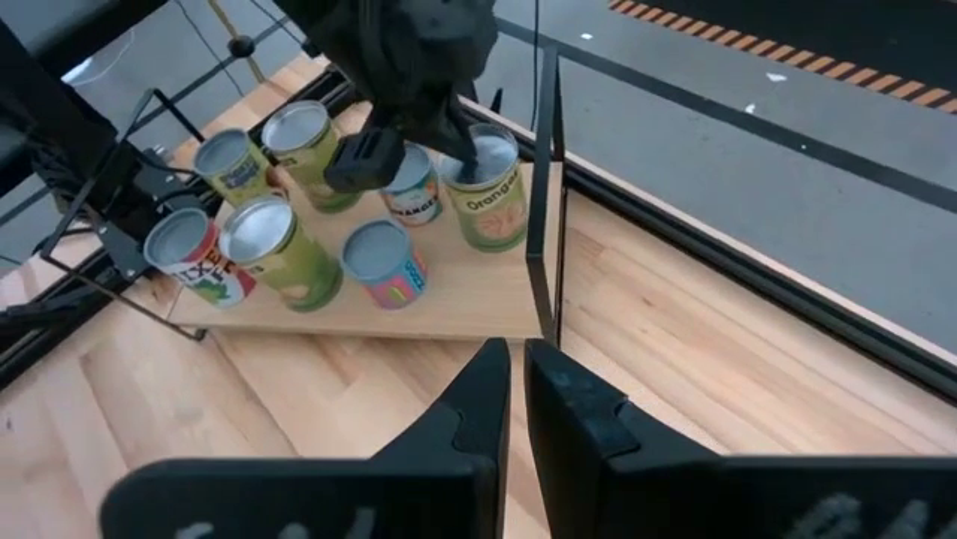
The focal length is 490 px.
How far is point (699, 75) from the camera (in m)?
1.756
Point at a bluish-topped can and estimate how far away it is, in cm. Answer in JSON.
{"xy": [383, 264], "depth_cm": 42.4}
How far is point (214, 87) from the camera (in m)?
2.374
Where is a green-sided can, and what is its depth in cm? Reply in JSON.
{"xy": [301, 139], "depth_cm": 46.1}
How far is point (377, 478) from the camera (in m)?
0.036
